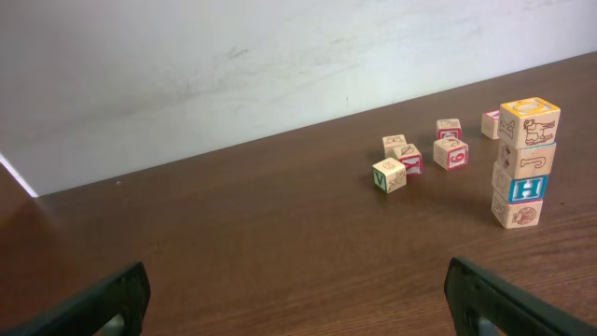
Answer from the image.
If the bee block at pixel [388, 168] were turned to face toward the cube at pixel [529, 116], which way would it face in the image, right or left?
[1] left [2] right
2
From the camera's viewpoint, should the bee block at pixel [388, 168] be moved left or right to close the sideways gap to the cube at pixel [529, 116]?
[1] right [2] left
1
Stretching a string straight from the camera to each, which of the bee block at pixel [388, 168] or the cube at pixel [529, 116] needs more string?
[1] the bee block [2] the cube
1
